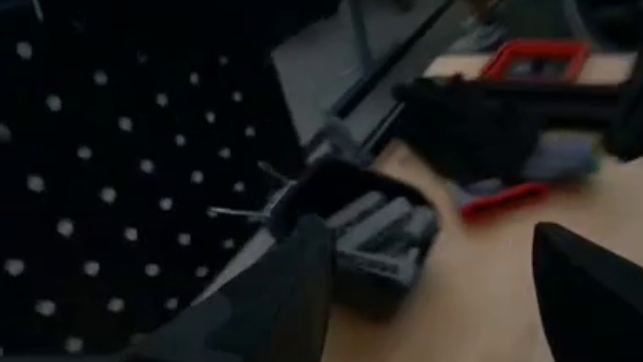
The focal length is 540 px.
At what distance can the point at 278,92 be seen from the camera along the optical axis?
47.1 centimetres

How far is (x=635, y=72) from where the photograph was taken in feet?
0.85

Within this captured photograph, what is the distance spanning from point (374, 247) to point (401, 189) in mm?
59

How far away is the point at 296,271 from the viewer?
8.3 centimetres

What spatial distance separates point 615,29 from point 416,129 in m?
0.29

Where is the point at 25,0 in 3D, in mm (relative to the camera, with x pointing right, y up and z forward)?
(-154, 95, 296)

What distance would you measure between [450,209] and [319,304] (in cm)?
41.9

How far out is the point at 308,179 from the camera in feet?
1.41

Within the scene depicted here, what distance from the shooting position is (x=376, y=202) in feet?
1.38

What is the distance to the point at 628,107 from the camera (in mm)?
254

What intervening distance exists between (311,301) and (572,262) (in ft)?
0.14

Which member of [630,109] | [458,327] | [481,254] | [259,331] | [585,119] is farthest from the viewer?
[585,119]

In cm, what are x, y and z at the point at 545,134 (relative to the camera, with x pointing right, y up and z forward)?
(21.8, 4.5, 50.6)

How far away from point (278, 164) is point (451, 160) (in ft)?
0.58

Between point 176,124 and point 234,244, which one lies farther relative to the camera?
point 234,244

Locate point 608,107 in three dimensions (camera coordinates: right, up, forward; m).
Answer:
(0.296, 0.075, 0.524)

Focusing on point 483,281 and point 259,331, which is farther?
point 483,281

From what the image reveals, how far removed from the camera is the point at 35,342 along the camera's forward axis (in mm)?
324

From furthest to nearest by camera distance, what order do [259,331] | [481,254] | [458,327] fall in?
1. [481,254]
2. [458,327]
3. [259,331]

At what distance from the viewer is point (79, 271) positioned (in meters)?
0.34

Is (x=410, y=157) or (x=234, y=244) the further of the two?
(x=410, y=157)

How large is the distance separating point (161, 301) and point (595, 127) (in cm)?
43.5

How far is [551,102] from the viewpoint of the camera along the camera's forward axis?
56.5 cm
